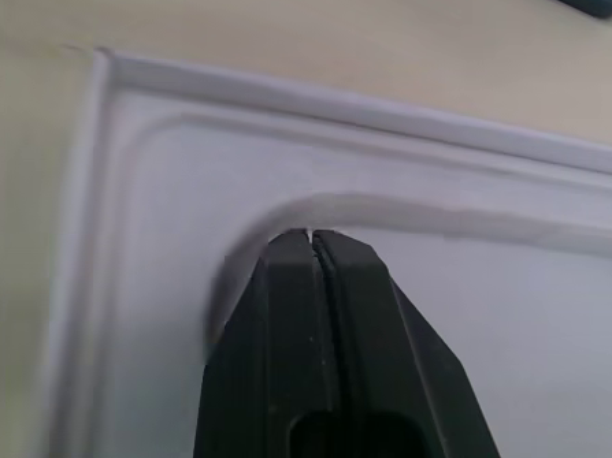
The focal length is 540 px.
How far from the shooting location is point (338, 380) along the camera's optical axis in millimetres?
64

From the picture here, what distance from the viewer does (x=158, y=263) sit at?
92 mm

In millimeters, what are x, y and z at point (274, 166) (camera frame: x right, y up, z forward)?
(-6, 13, 108)

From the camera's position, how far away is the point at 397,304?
0.073m

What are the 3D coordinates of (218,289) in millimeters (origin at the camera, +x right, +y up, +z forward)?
(-15, -11, 94)

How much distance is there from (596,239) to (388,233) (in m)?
0.056

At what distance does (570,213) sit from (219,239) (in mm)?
85

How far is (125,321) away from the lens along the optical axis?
86 millimetres

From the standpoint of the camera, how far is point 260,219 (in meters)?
0.103

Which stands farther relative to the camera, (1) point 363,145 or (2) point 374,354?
(1) point 363,145

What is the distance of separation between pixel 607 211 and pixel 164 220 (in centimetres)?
10.8

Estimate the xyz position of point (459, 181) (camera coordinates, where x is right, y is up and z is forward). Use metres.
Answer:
(0.034, 0.011, 0.123)

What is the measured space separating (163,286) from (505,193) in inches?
3.18

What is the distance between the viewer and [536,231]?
12.7 centimetres

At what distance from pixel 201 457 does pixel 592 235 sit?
112mm

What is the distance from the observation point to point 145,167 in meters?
0.098

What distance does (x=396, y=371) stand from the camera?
63 mm

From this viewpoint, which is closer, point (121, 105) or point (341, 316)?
point (341, 316)

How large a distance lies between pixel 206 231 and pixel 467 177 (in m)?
0.062

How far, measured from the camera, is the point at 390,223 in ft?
0.377
